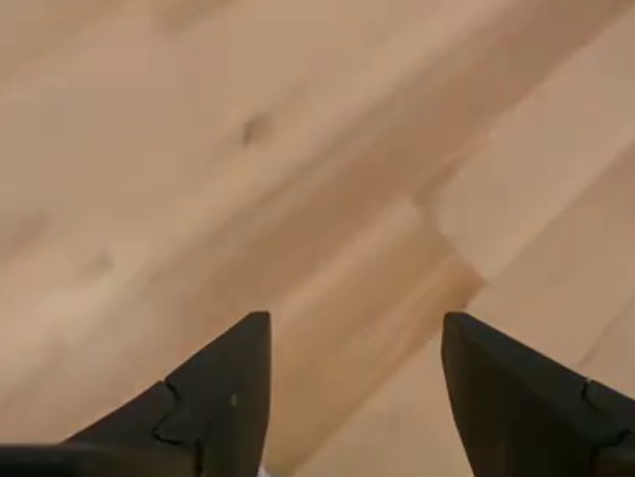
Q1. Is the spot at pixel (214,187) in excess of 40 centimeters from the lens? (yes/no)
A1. no

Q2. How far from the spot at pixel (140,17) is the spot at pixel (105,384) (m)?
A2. Roughly 0.144 meters.

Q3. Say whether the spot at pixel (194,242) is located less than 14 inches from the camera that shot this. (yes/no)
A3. yes

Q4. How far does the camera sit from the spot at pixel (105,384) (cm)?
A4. It's 17.3 centimeters away.

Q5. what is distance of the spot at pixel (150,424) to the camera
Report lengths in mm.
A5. It's 62 millimeters away.

